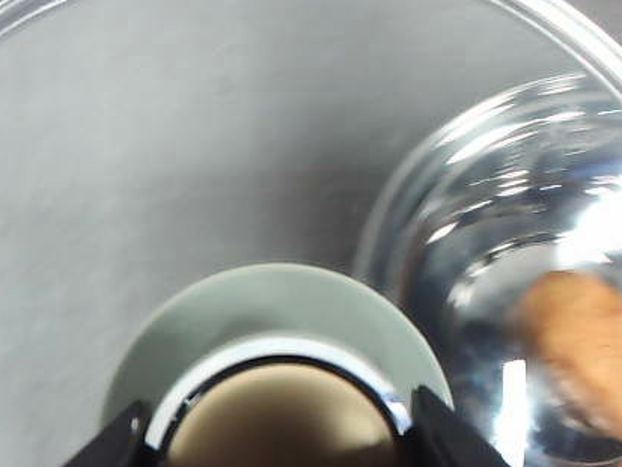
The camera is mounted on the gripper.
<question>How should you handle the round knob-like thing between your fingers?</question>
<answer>Grip its sides firmly and keep it level.</answer>
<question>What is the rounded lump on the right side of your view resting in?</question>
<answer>It is in a shiny metal bowl.</answer>
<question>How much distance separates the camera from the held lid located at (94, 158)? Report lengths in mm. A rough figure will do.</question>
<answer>503</answer>
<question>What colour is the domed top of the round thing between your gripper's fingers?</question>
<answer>It is a brownish gold colour.</answer>
